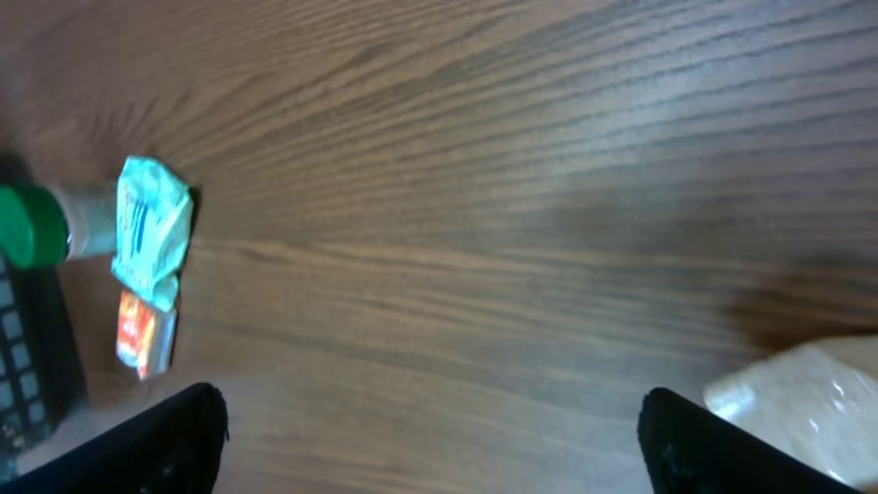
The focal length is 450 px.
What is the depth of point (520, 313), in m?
0.246
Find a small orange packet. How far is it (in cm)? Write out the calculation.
Position in the image: (144, 334)
Endpoints: (117, 333), (172, 340)
Span in pixels = sqrt((172 - 117)^2 + (340 - 333)^2) = 55 px
True span: about 5.1 cm
Distance from the camera = focal length * true span / span in pixels = 450 * 5.1 / 55 = 41.7 cm
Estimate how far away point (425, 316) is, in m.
0.277
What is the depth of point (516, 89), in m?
0.222
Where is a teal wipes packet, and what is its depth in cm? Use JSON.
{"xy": [154, 201], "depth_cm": 35.4}
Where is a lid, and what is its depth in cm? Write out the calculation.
Position in the image: (32, 214)
Endpoints: (34, 187), (34, 266)
Span in pixels = 266 - 187 = 79 px
True span: about 6.3 cm
Distance from the camera = focal length * true span / span in pixels = 450 * 6.3 / 79 = 35.9 cm
